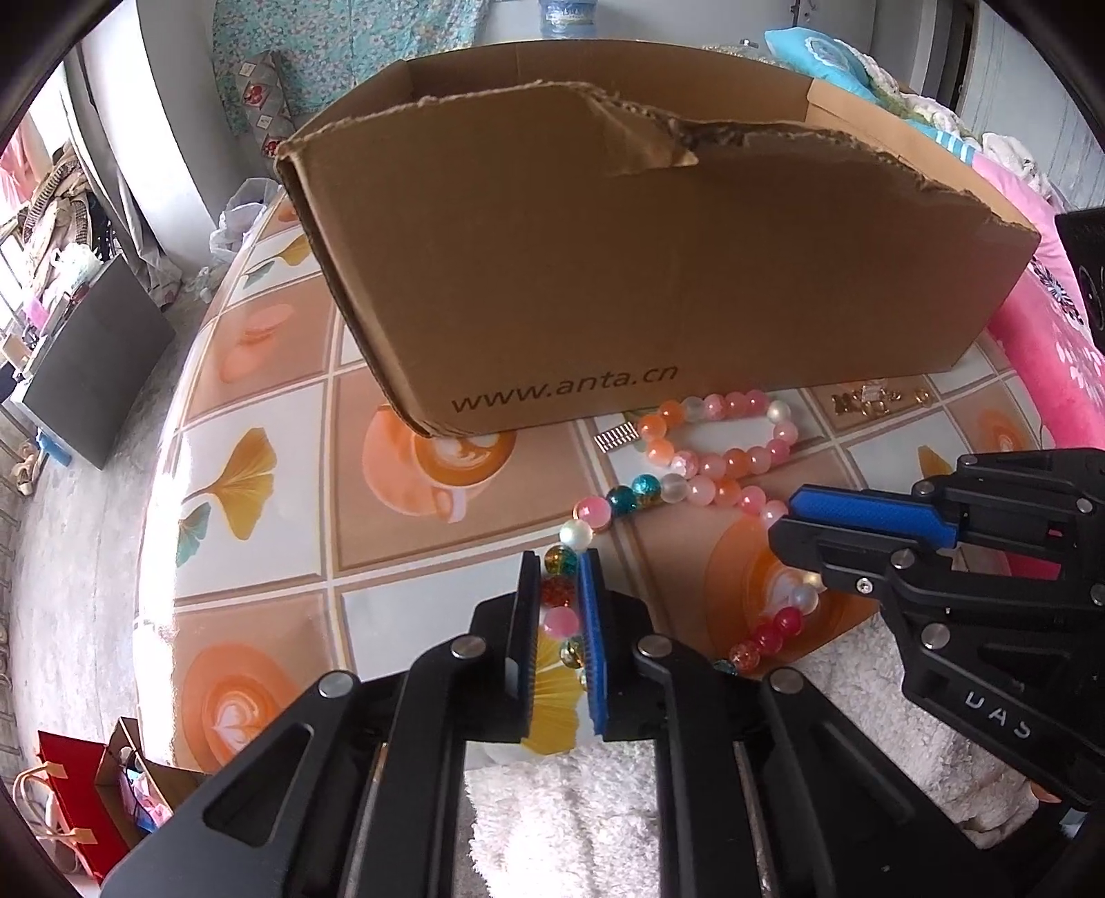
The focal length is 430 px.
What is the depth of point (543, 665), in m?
0.11
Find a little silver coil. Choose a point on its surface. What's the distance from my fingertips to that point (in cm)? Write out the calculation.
Where the fingertips would meet: at (552, 575), depth ≈ 13.1 cm
Little silver coil: at (617, 437), depth ≈ 15.0 cm
Forward = object depth - fingertip depth = 15.0 - 13.1 = 1.9 cm
Right of the fingertips ≈ 2.3 cm
Down from the fingertips ≈ -4.4 cm
Total distance = sqrt(forward^2 + right^2 + down^2) = sqrt(1.9^2 + 2.3^2 + (-4.4)^2) = 5.3 cm
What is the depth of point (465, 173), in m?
0.07
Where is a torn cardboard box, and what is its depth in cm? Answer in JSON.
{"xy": [657, 277], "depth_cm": 10.0}
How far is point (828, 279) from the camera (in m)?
0.10
